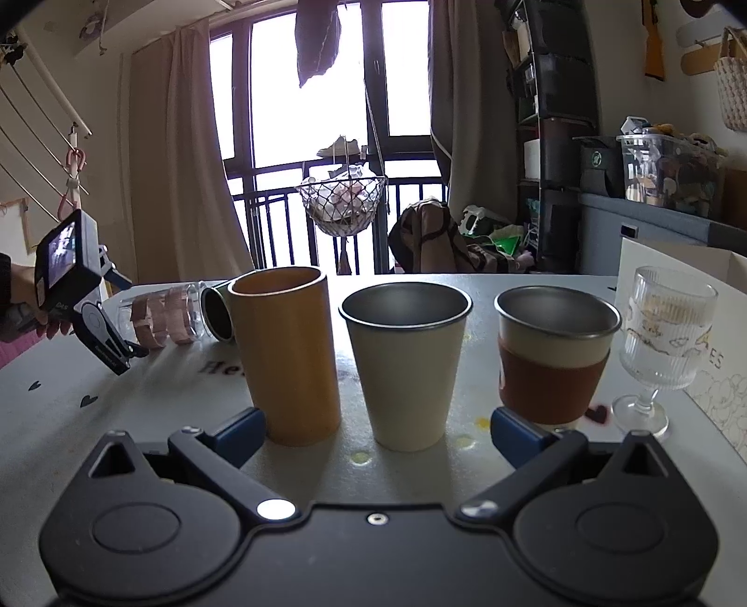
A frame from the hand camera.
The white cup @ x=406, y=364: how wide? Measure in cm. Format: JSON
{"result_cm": 6.7}
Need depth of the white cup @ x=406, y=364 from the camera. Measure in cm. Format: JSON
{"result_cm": 19.9}
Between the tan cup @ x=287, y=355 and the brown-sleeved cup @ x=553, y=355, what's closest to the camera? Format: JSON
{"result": "brown-sleeved cup"}
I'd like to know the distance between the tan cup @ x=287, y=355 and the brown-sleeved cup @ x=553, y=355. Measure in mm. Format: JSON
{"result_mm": 161}
